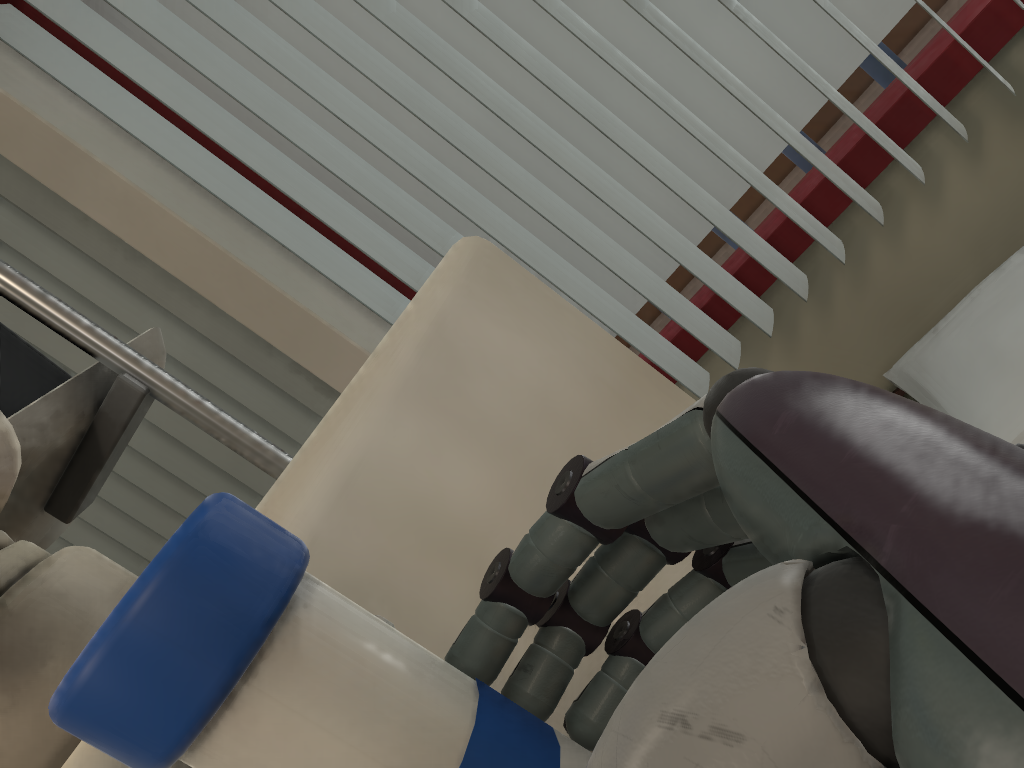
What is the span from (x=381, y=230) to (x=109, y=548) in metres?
0.95

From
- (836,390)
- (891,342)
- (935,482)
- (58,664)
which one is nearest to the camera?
(935,482)

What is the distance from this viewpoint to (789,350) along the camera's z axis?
1.43 m

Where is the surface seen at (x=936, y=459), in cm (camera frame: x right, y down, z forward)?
(4.6, 0.8, 8.2)

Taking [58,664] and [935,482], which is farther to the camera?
[58,664]

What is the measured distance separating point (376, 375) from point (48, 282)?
1.32 metres

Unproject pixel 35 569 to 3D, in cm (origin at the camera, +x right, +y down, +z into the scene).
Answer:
(-15.9, 6.2, 25.4)

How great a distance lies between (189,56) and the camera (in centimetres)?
118.9

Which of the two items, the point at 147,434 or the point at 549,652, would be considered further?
the point at 147,434

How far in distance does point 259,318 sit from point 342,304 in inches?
5.88

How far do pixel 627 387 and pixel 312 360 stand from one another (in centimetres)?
86.7

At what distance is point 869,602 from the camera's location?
2.97 inches

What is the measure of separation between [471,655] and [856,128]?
133.1cm

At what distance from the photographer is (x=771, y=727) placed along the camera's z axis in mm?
74

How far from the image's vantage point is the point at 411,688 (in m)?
0.15

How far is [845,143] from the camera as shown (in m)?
1.27

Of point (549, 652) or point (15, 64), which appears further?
point (15, 64)

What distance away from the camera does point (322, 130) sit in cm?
127.5

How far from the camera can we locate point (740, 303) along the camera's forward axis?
1.26m

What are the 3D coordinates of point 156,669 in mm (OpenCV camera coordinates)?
(-61, 49, 130)

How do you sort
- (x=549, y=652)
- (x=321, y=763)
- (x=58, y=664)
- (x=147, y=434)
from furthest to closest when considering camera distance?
1. (x=147, y=434)
2. (x=58, y=664)
3. (x=549, y=652)
4. (x=321, y=763)

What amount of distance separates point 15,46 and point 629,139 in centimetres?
98.2

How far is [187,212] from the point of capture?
4.169 feet
